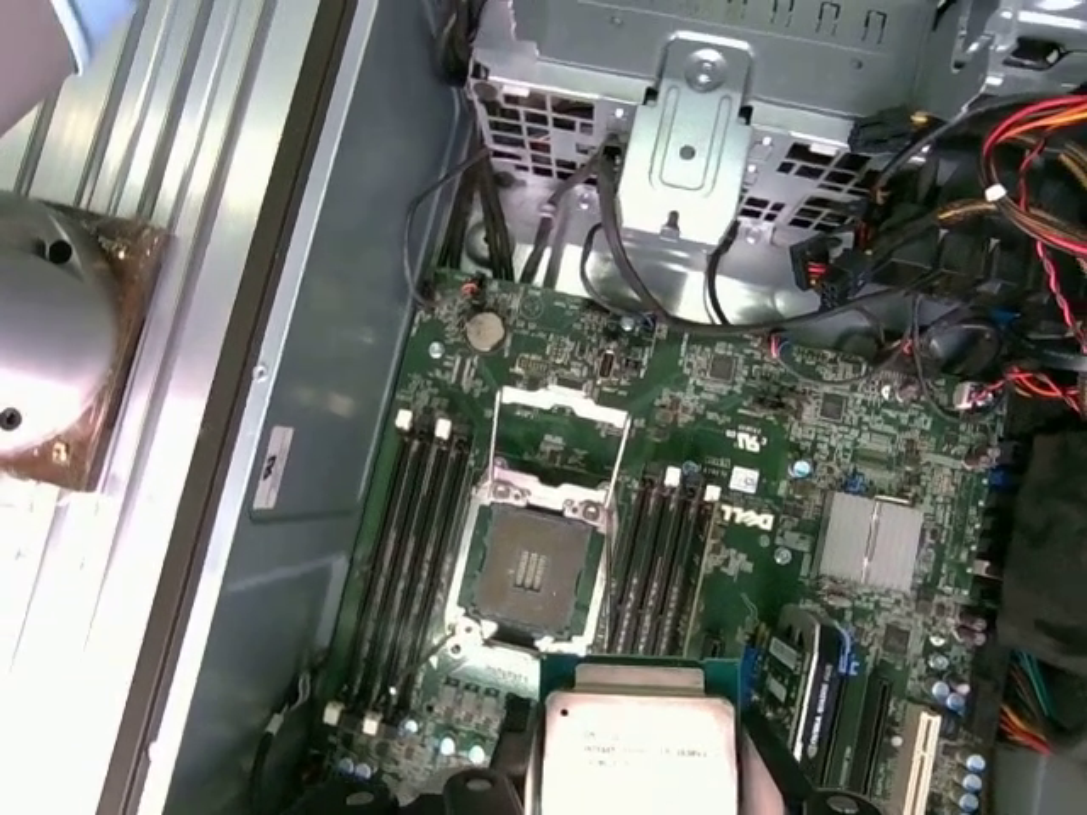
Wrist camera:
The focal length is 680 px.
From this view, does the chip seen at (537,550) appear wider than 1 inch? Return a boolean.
true
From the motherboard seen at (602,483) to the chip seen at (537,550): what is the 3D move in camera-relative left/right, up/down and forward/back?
left 1.3 inches, down 1.3 inches, back 0.1 inches
